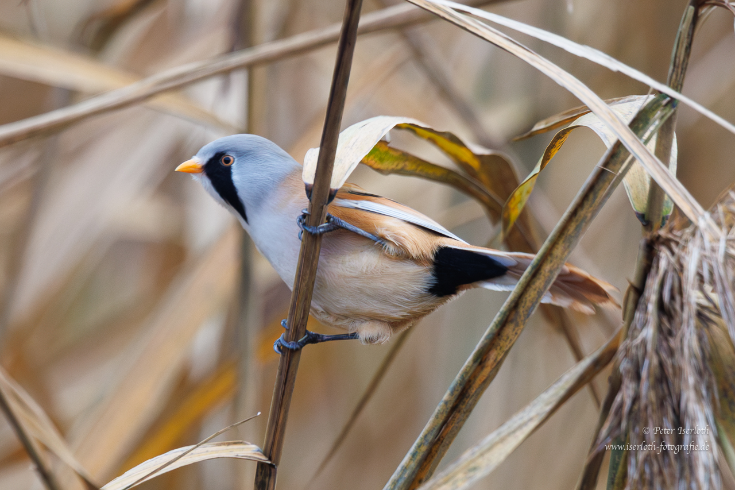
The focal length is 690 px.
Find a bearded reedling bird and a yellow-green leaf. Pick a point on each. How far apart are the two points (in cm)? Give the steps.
Bearded reedling bird: pixel (362, 246), depth ≈ 22.9 cm
Yellow-green leaf: pixel (443, 141), depth ≈ 21.6 cm
Gap across the image ≈ 4.2 cm
Depth gap = 22.9 - 21.6 = 1.3 cm
Straight-line distance = √(gap across the image² + depth gap²) = √(4.2² + 1.3²) = 4.4 cm
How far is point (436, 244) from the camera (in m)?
0.232
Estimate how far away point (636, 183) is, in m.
0.191
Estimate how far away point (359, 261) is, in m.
0.227
